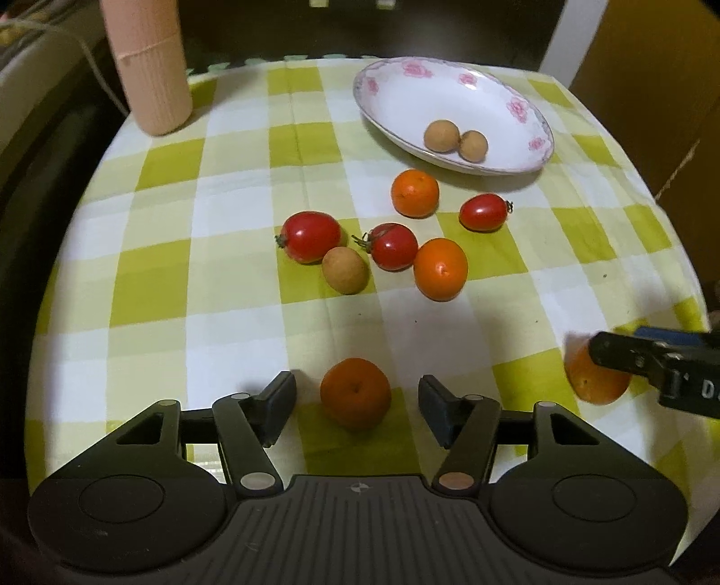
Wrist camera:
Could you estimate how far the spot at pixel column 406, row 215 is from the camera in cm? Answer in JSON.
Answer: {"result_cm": 22.2}
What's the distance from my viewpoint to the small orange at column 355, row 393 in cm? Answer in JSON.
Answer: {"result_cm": 14.5}
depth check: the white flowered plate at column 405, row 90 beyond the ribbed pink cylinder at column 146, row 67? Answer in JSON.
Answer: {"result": true}
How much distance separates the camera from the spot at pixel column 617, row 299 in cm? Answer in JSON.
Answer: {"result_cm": 21.3}
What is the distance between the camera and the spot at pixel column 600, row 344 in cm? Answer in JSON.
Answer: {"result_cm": 14.5}
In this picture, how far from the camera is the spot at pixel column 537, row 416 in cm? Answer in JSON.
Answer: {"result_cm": 8.4}
